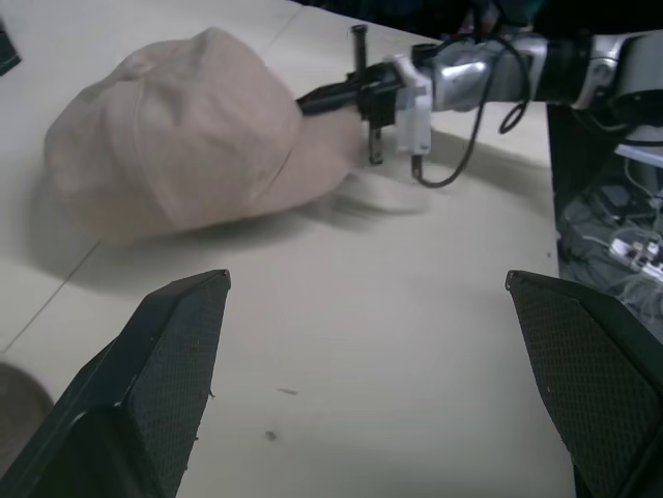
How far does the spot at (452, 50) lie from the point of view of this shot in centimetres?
The depth is 37.0 cm.
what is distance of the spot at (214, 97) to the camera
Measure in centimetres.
Looks like 31.6 cm.
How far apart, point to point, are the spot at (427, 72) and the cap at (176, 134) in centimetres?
roughly 22.3 cm
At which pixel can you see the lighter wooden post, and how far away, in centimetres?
I don't see the lighter wooden post anywhere in the frame.
